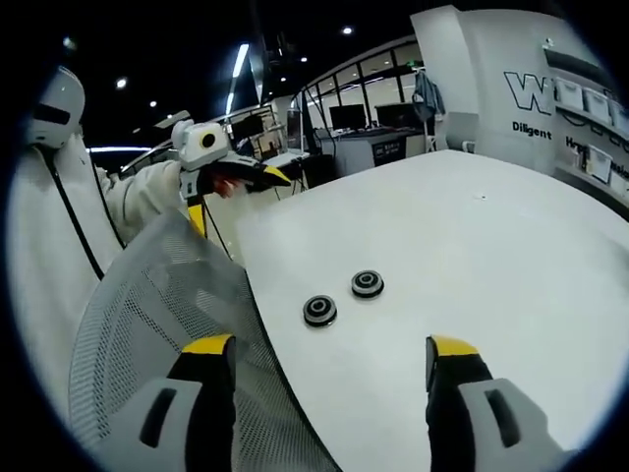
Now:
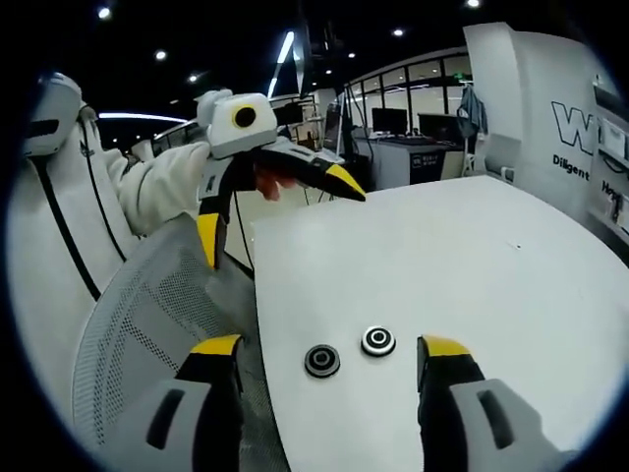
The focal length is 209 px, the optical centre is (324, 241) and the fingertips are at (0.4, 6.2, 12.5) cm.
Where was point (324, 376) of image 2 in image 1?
[323, 323]
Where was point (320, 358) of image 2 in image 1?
[317, 306]
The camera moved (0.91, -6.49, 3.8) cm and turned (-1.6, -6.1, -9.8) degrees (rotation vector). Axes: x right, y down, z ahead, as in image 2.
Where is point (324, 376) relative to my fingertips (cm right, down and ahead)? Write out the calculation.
Same point in image 1: (323, 323)
Lens distortion: too large to triangulate
Depth by eye ≈ 20.9 cm
Right of the camera ≈ 0.0 cm
Down from the camera ≈ 15.8 cm
From the fingertips = (right, down, depth) - fingertips = (0.0, 15.8, 20.9) - (0.4, 6.2, 12.5) = (-0.4, 9.6, 8.4) cm
Is that point where the fingertips would close? no
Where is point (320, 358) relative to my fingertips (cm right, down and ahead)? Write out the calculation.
Same point in image 1: (317, 306)
Lens distortion: too large to triangulate
Depth by eye ≈ 22.2 cm
Right of the camera ≈ -0.4 cm
Down from the camera ≈ 13.9 cm
From the fingertips = (right, down, depth) - fingertips = (-0.4, 13.9, 22.2) - (0.4, 6.2, 12.5) = (-0.8, 7.7, 9.7) cm
Is that point where the fingertips would close? no
